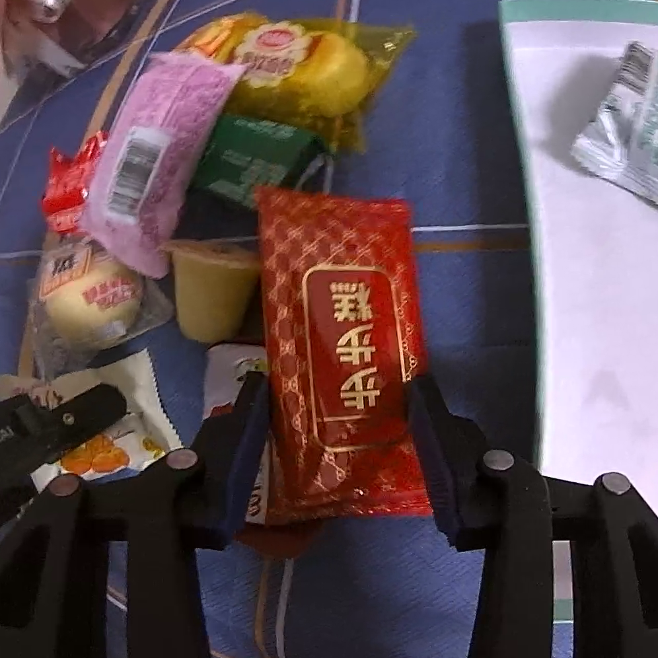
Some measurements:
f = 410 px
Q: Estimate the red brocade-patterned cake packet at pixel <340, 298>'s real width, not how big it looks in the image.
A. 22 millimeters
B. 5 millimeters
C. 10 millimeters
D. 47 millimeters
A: D
